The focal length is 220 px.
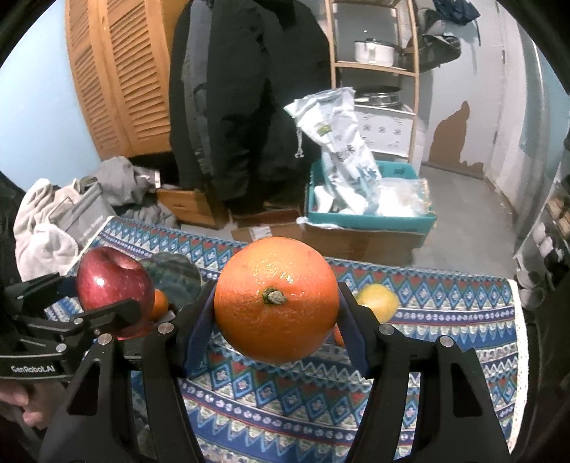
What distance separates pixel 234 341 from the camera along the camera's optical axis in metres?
0.09

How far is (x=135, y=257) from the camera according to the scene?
1.577 feet

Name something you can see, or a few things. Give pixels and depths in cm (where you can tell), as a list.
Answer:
- wall (514,119)
- round orange (276,299): 8.1 cm
- metal pot (374,51)
- teal bin (370,217): 50.0 cm
- grey floor (459,228): 88.1 cm
- patterned counter (445,320): 27.5 cm

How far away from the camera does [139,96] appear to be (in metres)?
0.63

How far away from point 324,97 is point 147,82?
650 millimetres

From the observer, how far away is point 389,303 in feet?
0.90

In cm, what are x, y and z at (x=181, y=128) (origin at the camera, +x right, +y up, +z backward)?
(-30.6, 33.2, -61.4)

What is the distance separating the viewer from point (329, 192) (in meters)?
0.62

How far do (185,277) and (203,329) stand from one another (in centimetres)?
35.1

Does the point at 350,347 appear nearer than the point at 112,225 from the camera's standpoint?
Yes

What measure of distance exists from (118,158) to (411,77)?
4.470 ft

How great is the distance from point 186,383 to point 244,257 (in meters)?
0.27

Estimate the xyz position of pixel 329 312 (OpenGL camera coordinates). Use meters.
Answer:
(0.023, -0.036, -0.089)

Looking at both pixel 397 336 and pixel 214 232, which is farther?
pixel 214 232

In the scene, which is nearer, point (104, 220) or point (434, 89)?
point (104, 220)

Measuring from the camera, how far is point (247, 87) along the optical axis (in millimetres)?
485

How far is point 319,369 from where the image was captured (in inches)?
10.71

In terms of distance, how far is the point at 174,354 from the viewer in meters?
0.06
